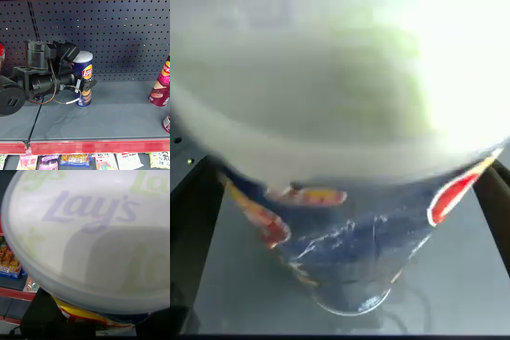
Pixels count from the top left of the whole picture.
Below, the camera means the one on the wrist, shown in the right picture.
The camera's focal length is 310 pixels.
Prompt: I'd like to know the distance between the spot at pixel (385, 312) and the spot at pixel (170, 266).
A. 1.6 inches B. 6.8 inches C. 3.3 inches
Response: B

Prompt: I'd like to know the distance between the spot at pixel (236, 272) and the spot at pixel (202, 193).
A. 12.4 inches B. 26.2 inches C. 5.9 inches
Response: C

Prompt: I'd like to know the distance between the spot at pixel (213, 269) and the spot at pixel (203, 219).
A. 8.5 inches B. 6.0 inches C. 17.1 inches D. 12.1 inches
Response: B

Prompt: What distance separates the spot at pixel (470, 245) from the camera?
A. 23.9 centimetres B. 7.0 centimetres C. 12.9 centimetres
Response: A

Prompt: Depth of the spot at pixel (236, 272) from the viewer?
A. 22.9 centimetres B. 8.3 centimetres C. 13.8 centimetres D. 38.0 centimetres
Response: A

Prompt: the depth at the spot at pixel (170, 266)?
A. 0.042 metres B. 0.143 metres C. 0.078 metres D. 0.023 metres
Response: C

